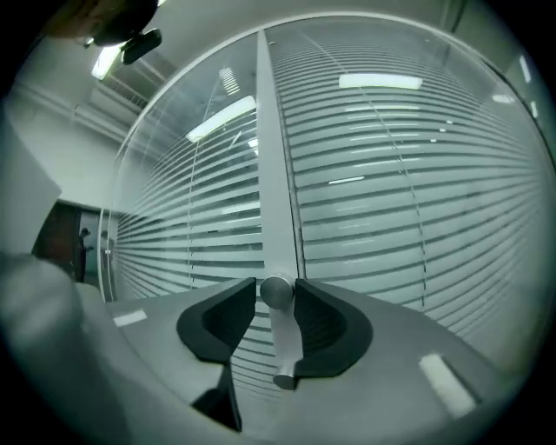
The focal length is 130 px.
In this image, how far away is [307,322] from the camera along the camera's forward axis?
0.07m

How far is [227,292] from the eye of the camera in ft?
0.24

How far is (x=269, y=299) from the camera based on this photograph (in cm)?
9.9

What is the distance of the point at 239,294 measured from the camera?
77mm

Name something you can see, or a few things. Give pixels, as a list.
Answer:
- short stem [284, 380]
- post [276, 174]
- round metal knob [277, 290]
